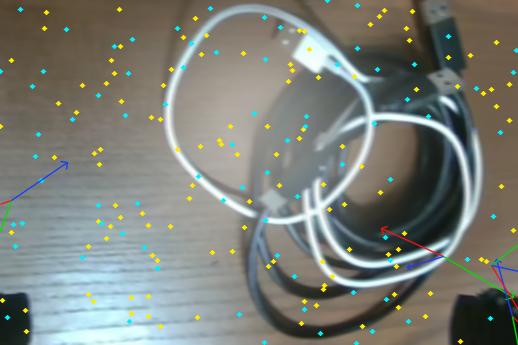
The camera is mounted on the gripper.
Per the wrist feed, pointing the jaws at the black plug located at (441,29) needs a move up.
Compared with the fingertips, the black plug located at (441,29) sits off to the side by 3.9 in right.
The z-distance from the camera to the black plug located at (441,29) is 9.2 in.
